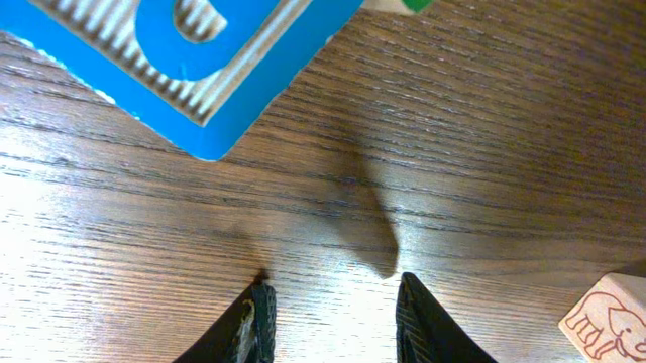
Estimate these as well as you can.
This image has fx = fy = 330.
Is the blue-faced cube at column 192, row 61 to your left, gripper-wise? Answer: Yep.
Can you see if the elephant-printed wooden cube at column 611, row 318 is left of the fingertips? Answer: Nope.
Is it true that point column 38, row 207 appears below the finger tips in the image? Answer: Nope.
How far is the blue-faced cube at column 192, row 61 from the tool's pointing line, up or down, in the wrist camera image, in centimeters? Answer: Up: 7 centimeters.
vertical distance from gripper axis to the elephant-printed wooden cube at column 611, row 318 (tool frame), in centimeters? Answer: Down: 2 centimeters.
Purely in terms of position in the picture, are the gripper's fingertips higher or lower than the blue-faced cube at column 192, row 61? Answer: Lower.
